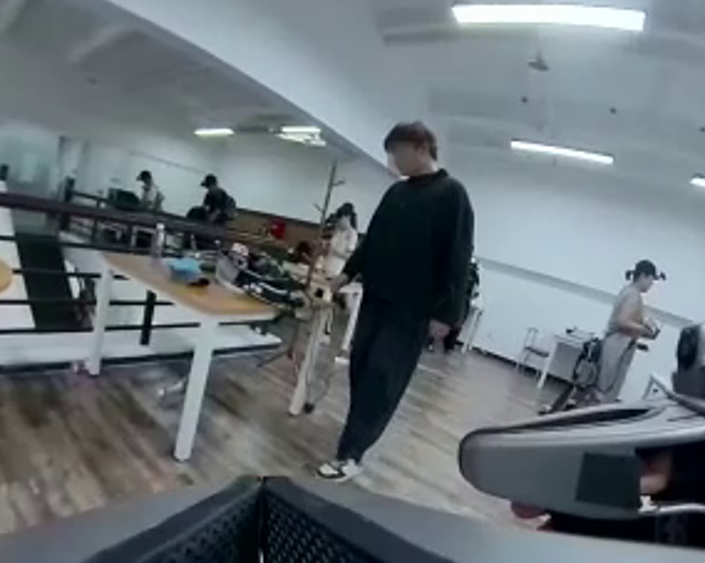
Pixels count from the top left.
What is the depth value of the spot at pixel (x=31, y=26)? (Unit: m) ~3.410m.
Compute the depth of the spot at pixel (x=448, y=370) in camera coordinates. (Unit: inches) ~172.2in.
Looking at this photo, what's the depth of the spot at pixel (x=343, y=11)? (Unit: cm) ~313.6cm.
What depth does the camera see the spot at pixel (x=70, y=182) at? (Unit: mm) ~5310mm.
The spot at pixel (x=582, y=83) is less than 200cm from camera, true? No.
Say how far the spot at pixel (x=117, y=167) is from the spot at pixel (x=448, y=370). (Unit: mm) ~6415mm.
